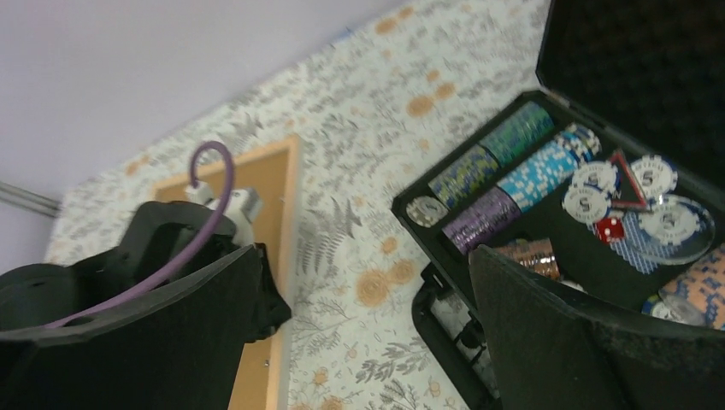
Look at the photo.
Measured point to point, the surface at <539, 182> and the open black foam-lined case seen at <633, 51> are 129 millimeters apart.
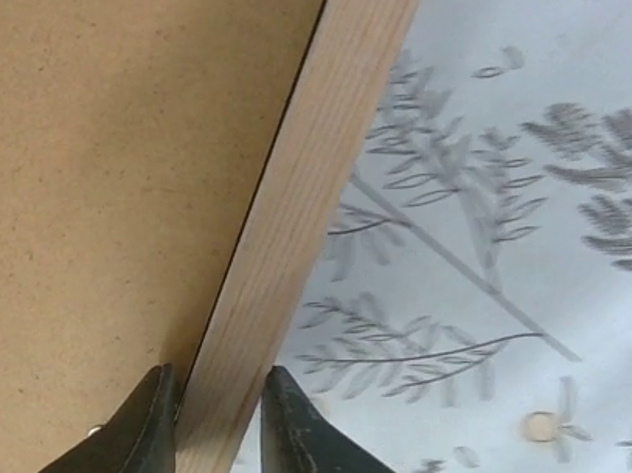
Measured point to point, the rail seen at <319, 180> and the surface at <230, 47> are 33 millimeters apart.
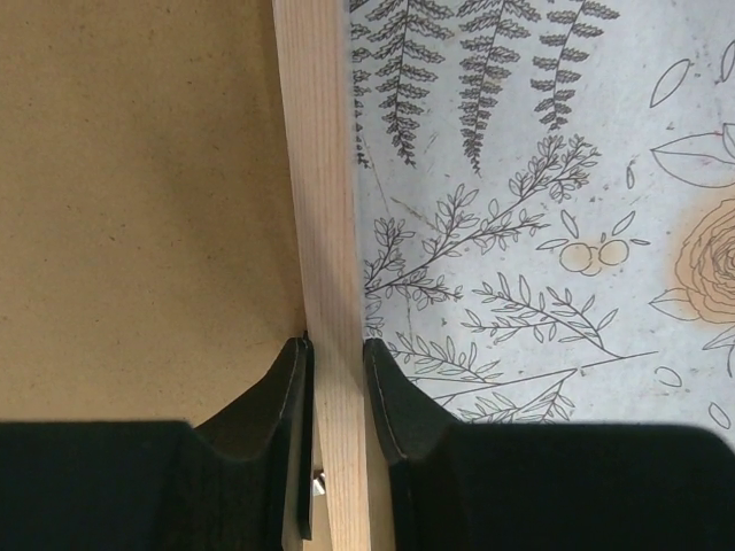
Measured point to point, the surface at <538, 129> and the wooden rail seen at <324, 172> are 58 millimeters apart.
